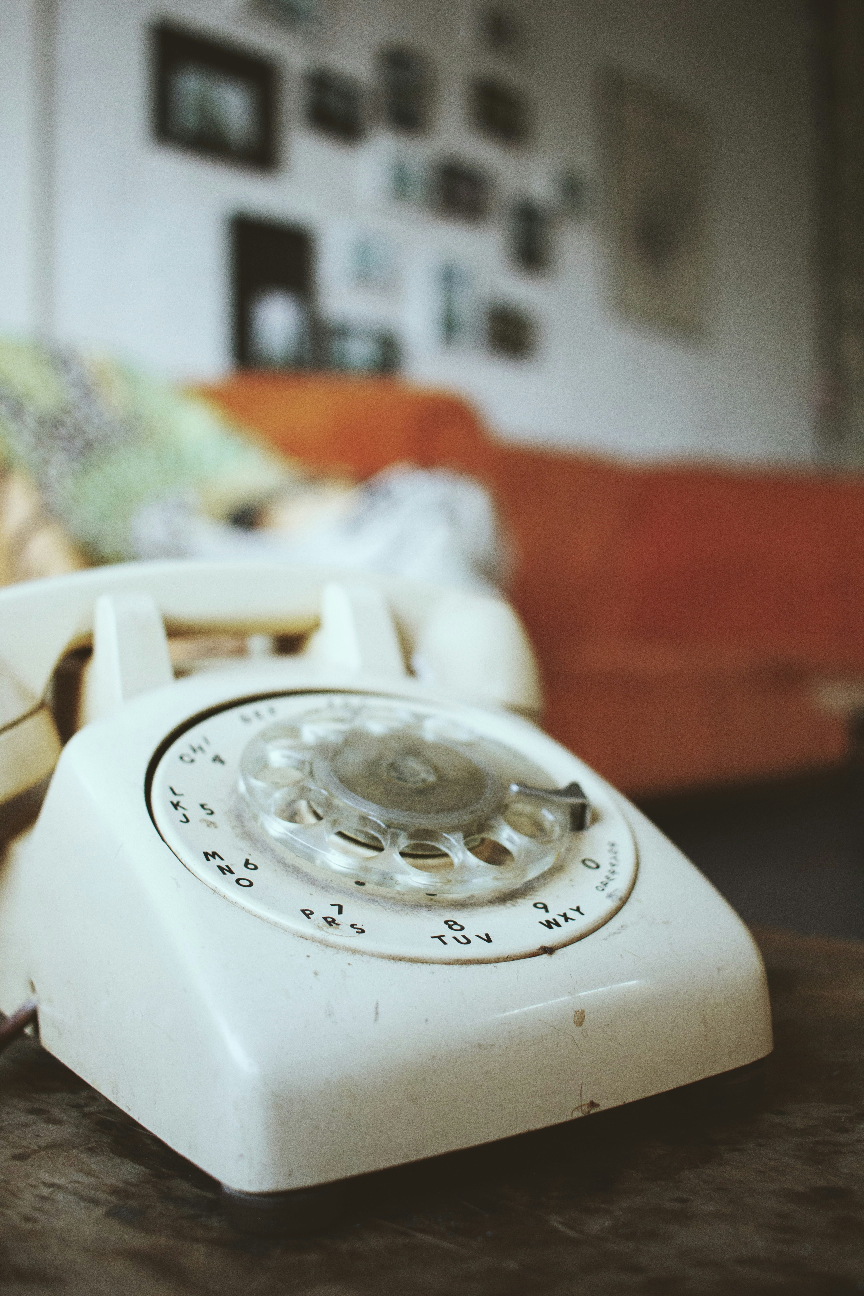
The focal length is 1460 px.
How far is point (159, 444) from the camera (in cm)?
165.6
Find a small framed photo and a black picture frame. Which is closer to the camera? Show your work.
Small framed photo: at (656, 204), depth ≈ 341.9 cm
Black picture frame: at (271, 289), depth ≈ 240.5 cm
Compare the depths: 240.5 < 341.9
Answer: black picture frame
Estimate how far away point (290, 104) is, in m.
2.445
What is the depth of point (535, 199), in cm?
301.2
